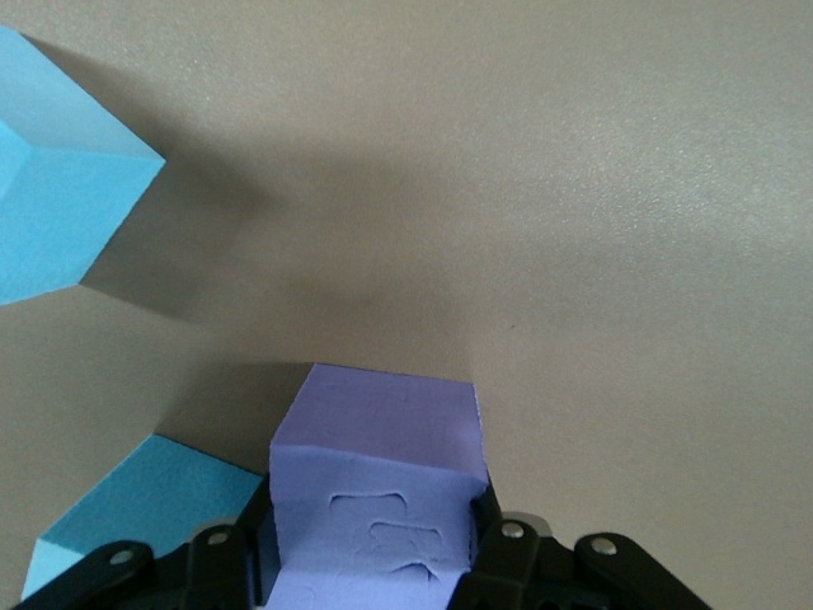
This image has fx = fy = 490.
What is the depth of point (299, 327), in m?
0.179
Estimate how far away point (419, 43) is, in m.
0.156
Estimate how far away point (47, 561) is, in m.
0.138
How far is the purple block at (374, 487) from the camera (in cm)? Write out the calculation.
Actual span ≈ 5.8 cm
Edge pixels: (271, 486), (483, 490)
Apparent span = √((483 - 271)² + (490 - 486)²) = 212 px
Distance = focal length · actual span / apparent span = 490 · 5.8 / 212 = 13.4 cm
